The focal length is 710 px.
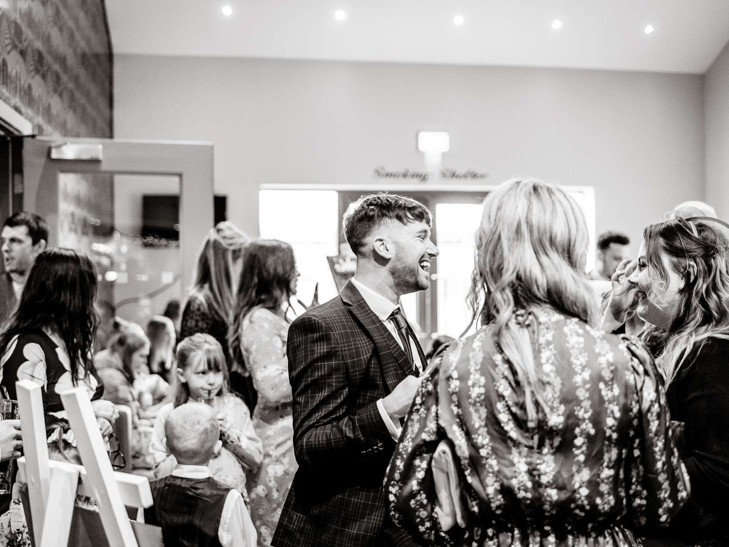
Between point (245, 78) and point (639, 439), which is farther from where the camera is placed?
point (245, 78)

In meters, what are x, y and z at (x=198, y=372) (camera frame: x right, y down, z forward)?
(-0.63, 0.37, 2.67)

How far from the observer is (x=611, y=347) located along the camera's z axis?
1142mm

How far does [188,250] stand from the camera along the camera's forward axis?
4.18 metres

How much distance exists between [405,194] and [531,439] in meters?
6.05

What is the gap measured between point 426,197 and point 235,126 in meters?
2.00

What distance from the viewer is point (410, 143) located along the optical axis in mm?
7039

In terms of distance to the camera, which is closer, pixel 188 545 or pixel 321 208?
pixel 188 545

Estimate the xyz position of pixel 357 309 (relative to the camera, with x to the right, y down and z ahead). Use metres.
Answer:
(-0.02, 0.09, 1.72)

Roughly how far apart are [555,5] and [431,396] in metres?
6.23

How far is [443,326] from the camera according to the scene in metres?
7.00

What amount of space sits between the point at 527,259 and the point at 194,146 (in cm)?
319

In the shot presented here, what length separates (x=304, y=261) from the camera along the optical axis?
692 cm

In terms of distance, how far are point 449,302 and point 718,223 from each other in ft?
17.6

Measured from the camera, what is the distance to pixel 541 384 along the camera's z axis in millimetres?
1120

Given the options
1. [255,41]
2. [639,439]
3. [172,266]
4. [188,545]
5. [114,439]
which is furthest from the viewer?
[255,41]

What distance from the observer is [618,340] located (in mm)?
1164

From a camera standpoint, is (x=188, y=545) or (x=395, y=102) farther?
(x=395, y=102)

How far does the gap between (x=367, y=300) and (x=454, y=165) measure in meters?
5.53

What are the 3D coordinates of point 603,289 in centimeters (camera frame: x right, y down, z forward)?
(123, 8, 364)

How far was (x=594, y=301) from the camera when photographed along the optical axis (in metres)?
1.20

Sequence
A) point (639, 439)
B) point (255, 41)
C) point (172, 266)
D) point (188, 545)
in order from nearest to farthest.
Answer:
point (639, 439) < point (188, 545) < point (172, 266) < point (255, 41)

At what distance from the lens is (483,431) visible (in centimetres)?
115
